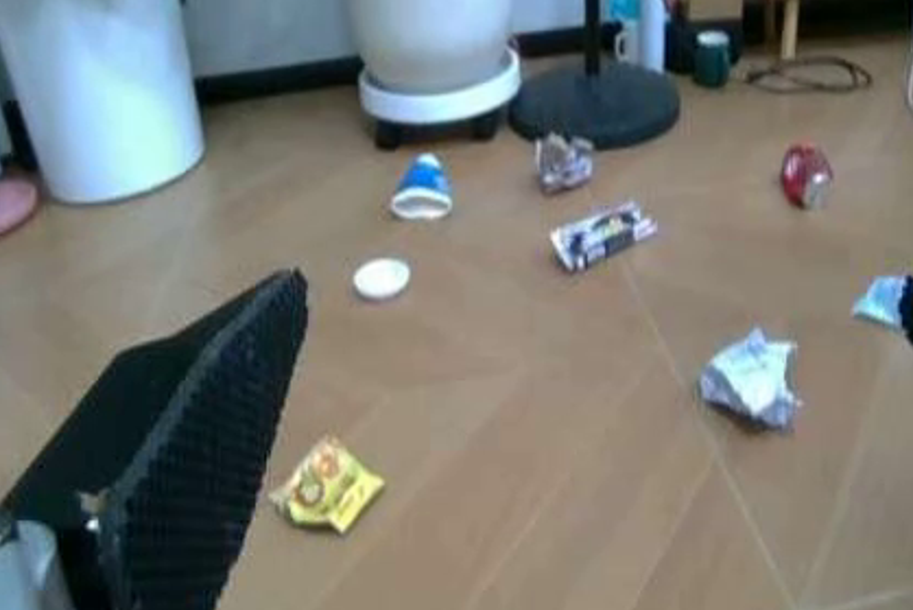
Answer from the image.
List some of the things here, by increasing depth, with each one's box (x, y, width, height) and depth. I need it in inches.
- yellow snack wrapper: [269, 435, 115, 98], 33.2 in
- silver candy wrapper: [699, 328, 103, 101], 34.7 in
- white round lid: [354, 258, 57, 44], 46.4 in
- silver candy wrapper: [550, 201, 107, 72], 47.4 in
- crushed red can: [782, 144, 50, 66], 50.7 in
- blue and white cup: [391, 153, 61, 68], 53.9 in
- silver candy wrapper: [535, 133, 59, 62], 55.2 in
- black lamp base: [509, 63, 170, 88], 64.0 in

